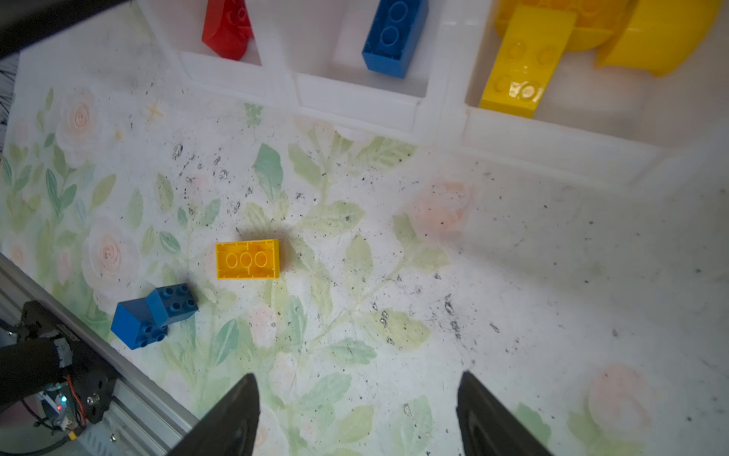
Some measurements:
Query: how far do I still have to push forward to be even with the yellow bin located at (552, 136)
Result: 83 mm ahead.
Query: From the fingertips, how far forward (along the gripper axis) is the loose yellow brick located at (248, 259)?
Result: 137 mm ahead.
Query: does the gripper's pointing line pass within 40 mm of the loose yellow brick located at (248, 259)
(yes/no)
Result: No
Query: Where does the yellow bin located at (552, 136) sit, left or right, with respect to the gripper?
Result: From what I can see, right.
Query: Looking at the wrist camera feed, what's the up/down separation between the yellow bin located at (552, 136) and the gripper's pointing line?
Result: Move 73 mm up.
